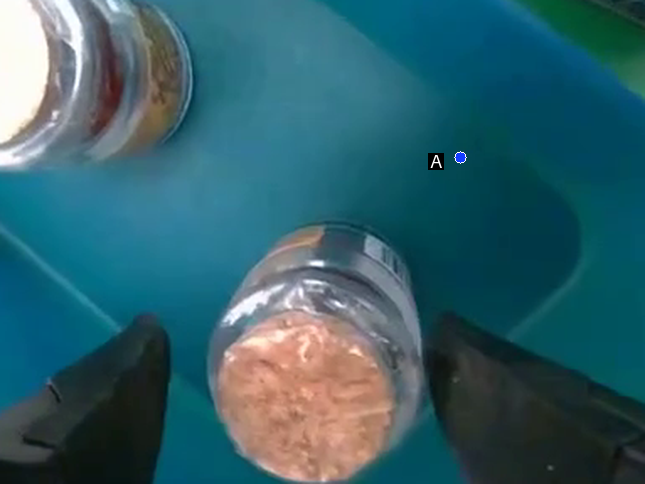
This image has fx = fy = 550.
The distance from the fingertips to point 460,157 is 6 cm.
